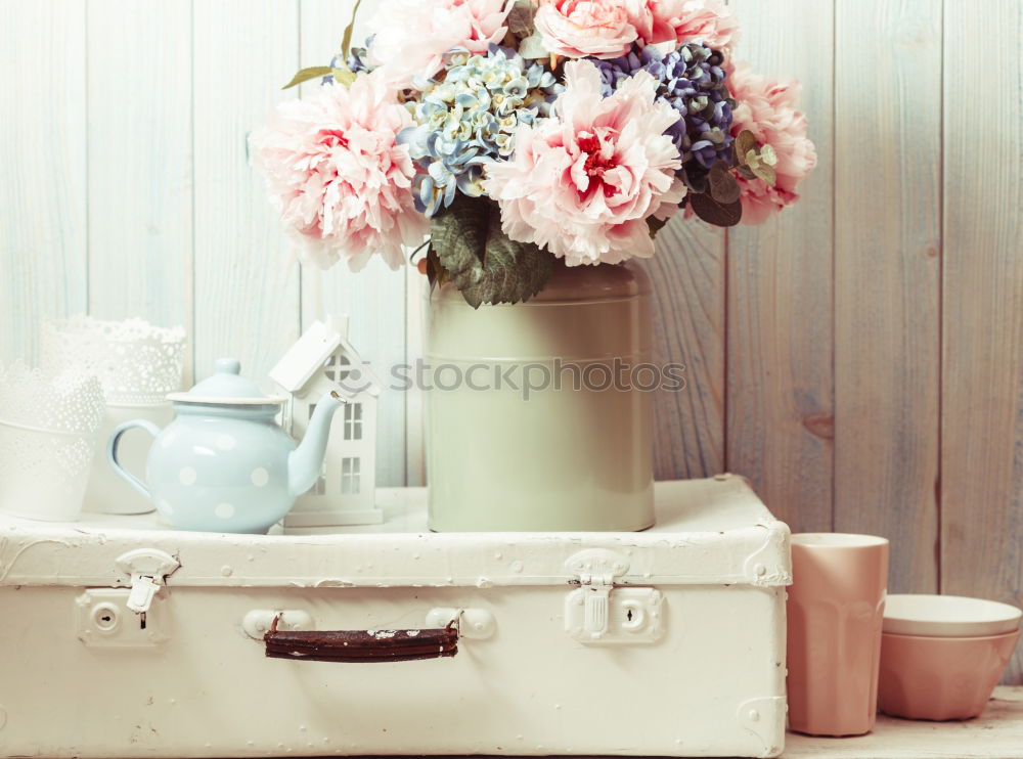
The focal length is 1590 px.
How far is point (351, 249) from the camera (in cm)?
98.7
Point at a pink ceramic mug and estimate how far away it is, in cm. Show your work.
Position in the image: (835, 631)
Edge pixels: (831, 733), (841, 533)
Apparent size = √((841 − 831)² + (733 − 533)²) = 200 px
Physical size ≈ 13.0 cm
Depth = focal length × physical size ÷ apparent size = 1590 × 13.0 ÷ 200 = 103.3 cm
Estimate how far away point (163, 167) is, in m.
1.191
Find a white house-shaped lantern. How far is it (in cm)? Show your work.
Position in the image: (346, 429)
Edge pixels: (321, 322), (344, 523)
Apparent size = √((344 − 321)² + (523 − 322)²) = 202 px
Physical size ≈ 13.8 cm
Depth = focal length × physical size ÷ apparent size = 1590 × 13.8 ÷ 202 = 108.6 cm
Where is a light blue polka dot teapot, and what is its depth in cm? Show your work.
Position in the image: (227, 456)
Edge pixels: (117, 473), (325, 440)
Apparent size = √((325 − 117)² + (473 − 440)²) = 211 px
Physical size ≈ 13.4 cm
Depth = focal length × physical size ÷ apparent size = 1590 × 13.4 ÷ 211 = 101.0 cm
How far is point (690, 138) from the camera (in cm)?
96.7
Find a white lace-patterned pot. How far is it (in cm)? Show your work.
Position in the image: (126, 392)
Edge pixels: (114, 322), (130, 512)
Apparent size = √((130 − 114)² + (512 − 322)²) = 191 px
Physical size ≈ 13.3 cm
Depth = focal length × physical size ÷ apparent size = 1590 × 13.3 ÷ 191 = 110.7 cm
